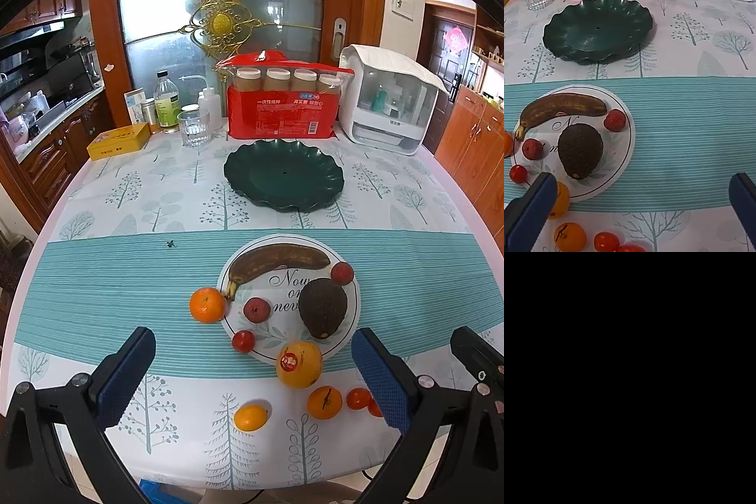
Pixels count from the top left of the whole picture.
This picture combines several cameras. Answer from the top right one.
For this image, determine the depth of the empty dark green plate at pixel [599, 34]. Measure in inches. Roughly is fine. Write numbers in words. Eighteen inches
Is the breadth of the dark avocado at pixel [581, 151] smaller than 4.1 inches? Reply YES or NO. YES
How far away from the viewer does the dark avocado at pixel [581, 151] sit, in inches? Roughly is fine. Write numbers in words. Eleven inches
